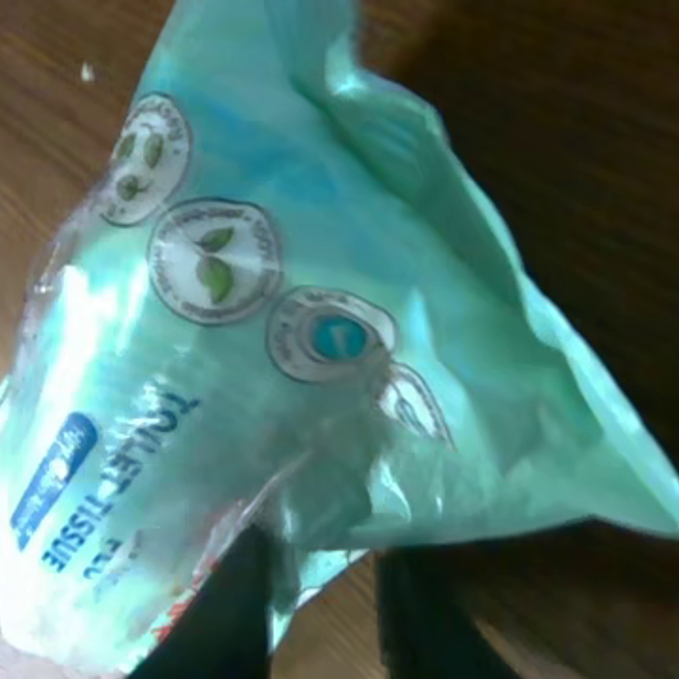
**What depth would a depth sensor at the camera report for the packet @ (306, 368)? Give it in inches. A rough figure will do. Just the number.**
3

